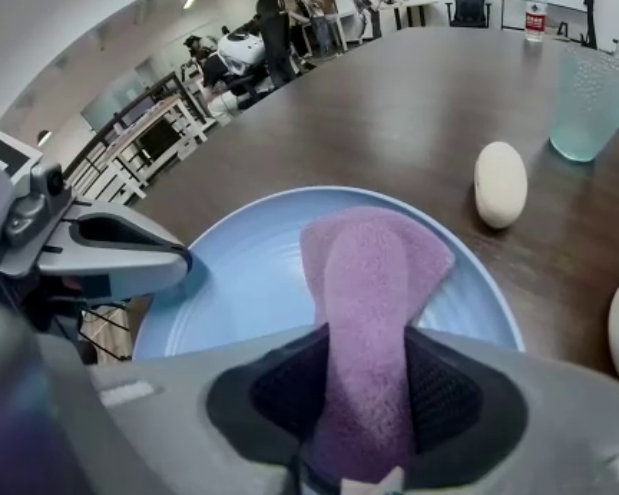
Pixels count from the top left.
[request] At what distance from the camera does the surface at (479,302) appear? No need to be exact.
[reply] Around 8 cm
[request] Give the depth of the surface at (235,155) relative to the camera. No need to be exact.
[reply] Around 34 cm
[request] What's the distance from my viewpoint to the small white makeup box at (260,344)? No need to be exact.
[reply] I don't see any small white makeup box in this image.
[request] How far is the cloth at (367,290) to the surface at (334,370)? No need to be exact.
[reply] Around 4 cm
